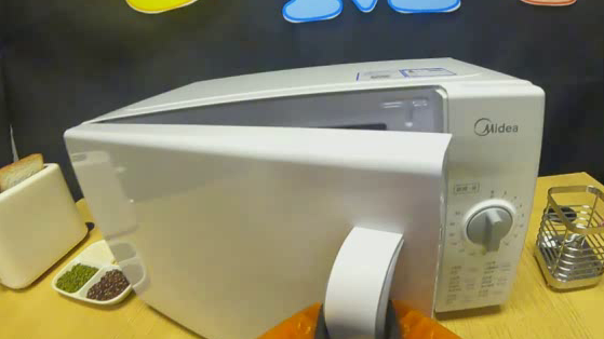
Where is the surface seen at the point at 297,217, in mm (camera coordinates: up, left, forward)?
(-23, 2, 144)

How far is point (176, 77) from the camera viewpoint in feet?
2.28

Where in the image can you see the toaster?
(19, 225)

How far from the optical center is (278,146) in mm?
139

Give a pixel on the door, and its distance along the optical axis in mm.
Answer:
(257, 217), 157 mm

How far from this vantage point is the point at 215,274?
205mm

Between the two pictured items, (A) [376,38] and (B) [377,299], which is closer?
(B) [377,299]

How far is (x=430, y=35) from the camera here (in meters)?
0.59

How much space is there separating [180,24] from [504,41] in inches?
25.74

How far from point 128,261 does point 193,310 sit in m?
0.09

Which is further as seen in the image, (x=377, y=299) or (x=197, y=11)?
(x=197, y=11)

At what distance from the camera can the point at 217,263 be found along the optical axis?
197 millimetres

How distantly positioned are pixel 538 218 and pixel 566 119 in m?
0.32

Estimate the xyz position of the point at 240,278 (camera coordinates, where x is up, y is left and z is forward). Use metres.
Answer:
(-0.070, 0.036, 0.190)

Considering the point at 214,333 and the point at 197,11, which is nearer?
the point at 214,333

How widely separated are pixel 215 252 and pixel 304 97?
0.417 feet

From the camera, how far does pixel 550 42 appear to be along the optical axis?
53.4cm

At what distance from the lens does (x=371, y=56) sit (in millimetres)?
628

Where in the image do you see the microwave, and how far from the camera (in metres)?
(484,121), 0.202 metres

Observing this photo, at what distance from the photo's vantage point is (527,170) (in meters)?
0.21
